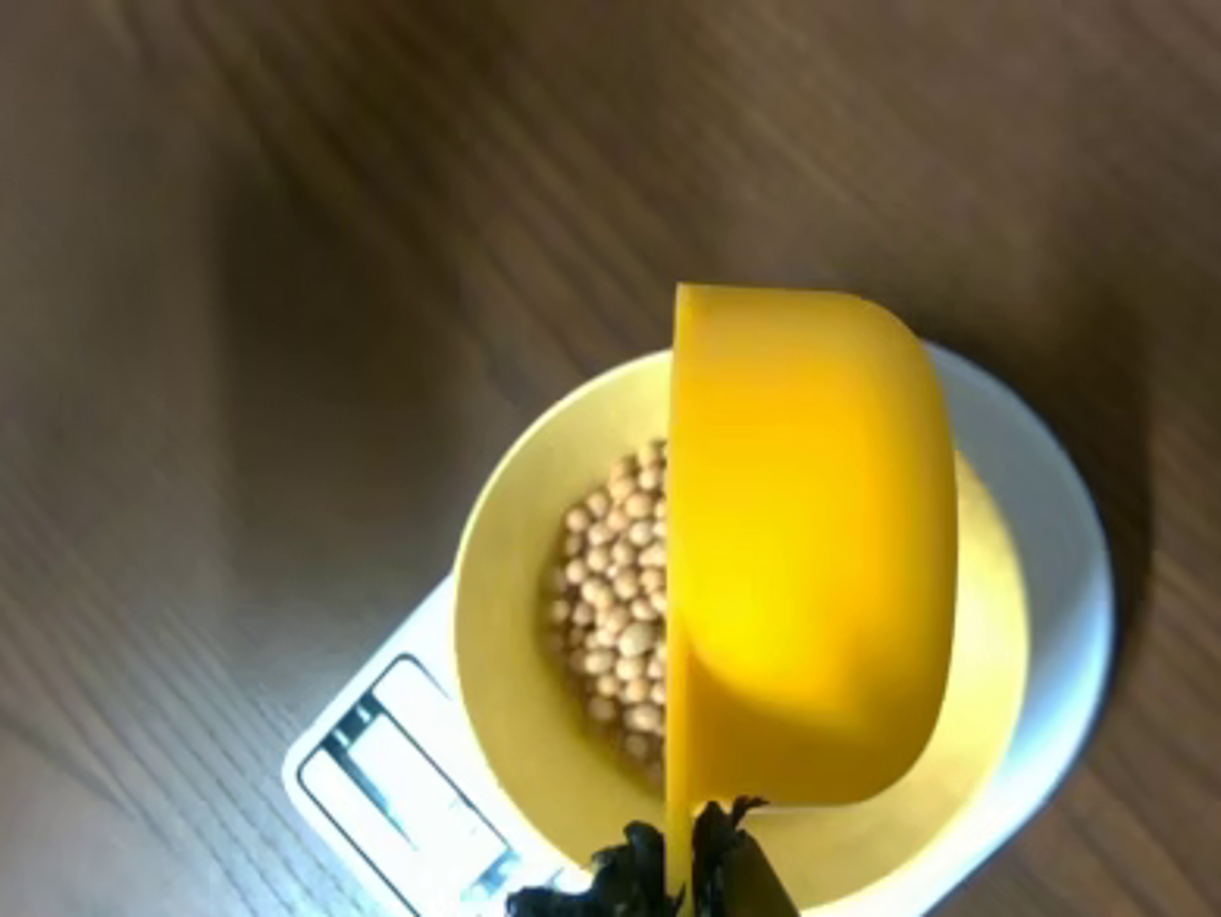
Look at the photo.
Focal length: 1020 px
Suppose a robot drags the bowl at <837, 846> a little to the right. Relative to the image, is that toward the centre or away from the centre? Format: JSON
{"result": "away from the centre"}
Is the claim 'the scoop at <809, 439> is not on the left side of the photo' correct? Format: JSON
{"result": "yes"}
